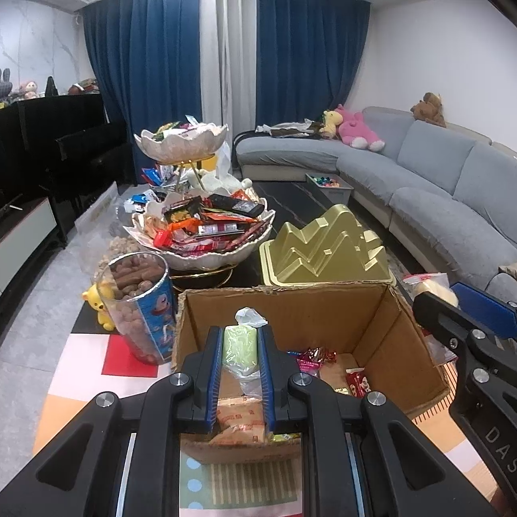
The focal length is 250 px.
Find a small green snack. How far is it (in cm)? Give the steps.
Position in the image: (239, 342)
Endpoints: (239, 325), (240, 375)
Span in the image = √((240 − 239)² + (375 − 325)²) = 50 px
Real span ≈ 2.5 cm
Depth = focal length × real span / span in the image = 250 × 2.5 / 50 = 12.5 cm
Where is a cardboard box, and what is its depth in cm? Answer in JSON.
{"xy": [363, 320], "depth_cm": 28.0}
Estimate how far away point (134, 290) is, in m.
0.327
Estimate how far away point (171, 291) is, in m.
0.295
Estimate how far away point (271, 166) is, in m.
1.665
